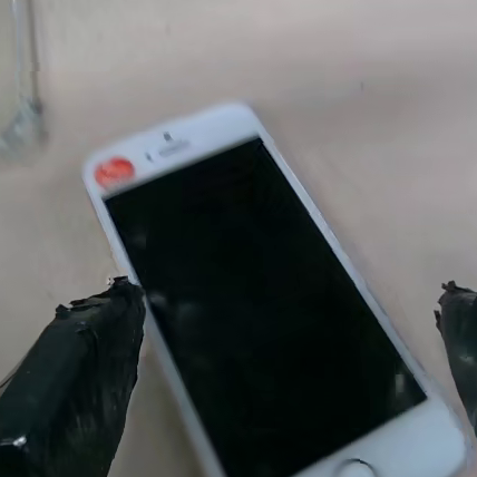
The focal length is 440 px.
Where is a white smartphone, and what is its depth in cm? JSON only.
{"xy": [321, 428], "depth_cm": 9.9}
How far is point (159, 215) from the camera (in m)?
0.126
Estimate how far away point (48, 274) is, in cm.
12.2
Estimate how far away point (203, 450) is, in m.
0.097
